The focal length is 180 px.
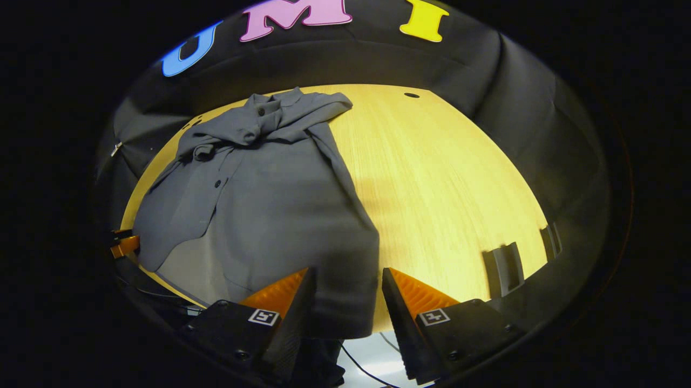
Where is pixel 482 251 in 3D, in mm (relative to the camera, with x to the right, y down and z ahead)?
(166, 73, 154)

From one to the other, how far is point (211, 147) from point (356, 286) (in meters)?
0.358

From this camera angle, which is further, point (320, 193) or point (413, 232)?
point (320, 193)

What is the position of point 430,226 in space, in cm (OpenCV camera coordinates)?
(9.7, 3.6, 18.1)

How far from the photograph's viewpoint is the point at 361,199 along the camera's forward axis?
0.682ft

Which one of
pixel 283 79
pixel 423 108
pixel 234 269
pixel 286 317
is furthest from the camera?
pixel 283 79

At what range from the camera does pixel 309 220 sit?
0.602 feet

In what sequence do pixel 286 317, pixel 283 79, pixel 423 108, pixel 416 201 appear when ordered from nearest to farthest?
pixel 286 317 < pixel 416 201 < pixel 423 108 < pixel 283 79

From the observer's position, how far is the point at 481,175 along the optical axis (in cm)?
23.6

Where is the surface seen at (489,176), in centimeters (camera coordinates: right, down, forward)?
(26.1, -4.6, 23.5)

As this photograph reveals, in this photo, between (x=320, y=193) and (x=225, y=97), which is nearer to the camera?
(x=320, y=193)

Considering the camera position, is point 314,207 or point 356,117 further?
point 356,117

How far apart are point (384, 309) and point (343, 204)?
0.134m

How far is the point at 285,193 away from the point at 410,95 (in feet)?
1.845

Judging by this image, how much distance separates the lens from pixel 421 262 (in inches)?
6.12

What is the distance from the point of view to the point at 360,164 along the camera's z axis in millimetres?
247

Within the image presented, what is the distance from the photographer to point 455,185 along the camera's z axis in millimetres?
220

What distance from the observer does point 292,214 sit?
0.188 metres

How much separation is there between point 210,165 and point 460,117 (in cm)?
65.3

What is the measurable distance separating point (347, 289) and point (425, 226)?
0.115 meters

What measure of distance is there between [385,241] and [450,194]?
0.405 feet

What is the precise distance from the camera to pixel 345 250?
16.2 centimetres

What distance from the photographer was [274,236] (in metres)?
0.170
